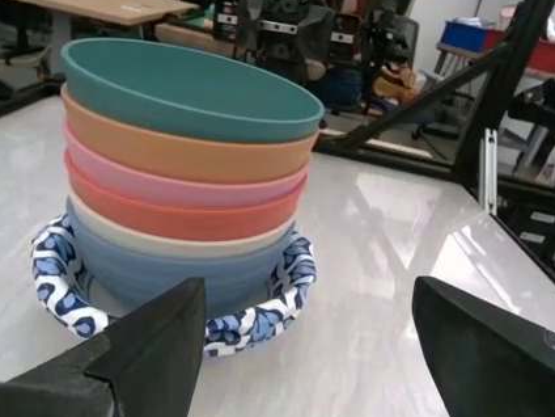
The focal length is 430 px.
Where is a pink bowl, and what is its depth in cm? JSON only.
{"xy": [143, 186], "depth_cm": 19.9}
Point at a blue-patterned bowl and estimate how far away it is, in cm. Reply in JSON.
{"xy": [248, 327], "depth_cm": 23.1}
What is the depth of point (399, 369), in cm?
31.6
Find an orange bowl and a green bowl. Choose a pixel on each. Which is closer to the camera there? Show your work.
Orange bowl: at (160, 154), depth: about 19.2 cm
Green bowl: at (166, 88), depth: about 28.4 cm
Compare the depths: 19.2 < 28.4
Answer: orange bowl
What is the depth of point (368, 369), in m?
0.308
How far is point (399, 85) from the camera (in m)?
3.099
